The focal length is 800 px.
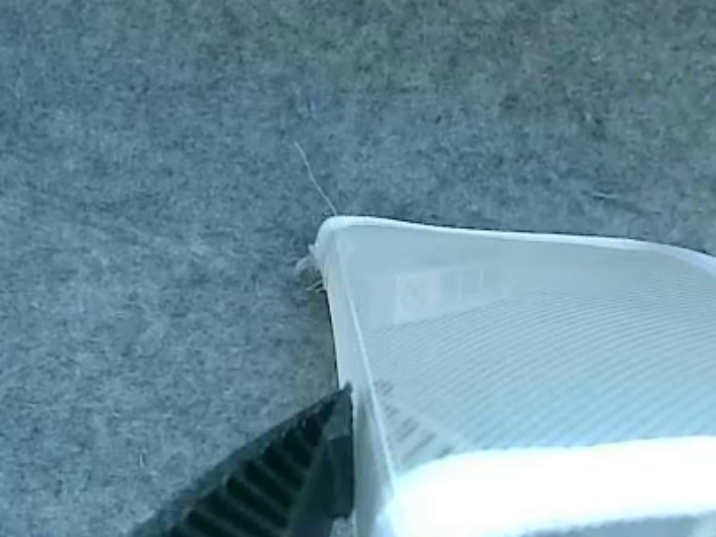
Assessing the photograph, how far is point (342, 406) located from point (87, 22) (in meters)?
0.231

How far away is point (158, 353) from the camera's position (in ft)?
0.938

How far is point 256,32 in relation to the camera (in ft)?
1.009

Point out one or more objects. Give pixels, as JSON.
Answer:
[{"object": "pouch", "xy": [610, 350]}]

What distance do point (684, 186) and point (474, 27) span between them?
0.330 ft

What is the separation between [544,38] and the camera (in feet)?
1.016

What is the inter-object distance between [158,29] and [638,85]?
183 mm

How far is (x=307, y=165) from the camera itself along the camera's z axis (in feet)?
0.981

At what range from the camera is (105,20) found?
307 millimetres

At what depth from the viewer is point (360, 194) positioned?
0.297m

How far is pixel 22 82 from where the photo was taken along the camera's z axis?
0.302 metres

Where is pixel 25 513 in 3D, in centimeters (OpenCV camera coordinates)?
(-11.3, 8.4, 27.6)

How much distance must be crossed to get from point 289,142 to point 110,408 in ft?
0.378

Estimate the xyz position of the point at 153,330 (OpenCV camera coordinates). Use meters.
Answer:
(-0.073, 0.022, 0.287)

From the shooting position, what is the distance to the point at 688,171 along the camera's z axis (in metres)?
0.302
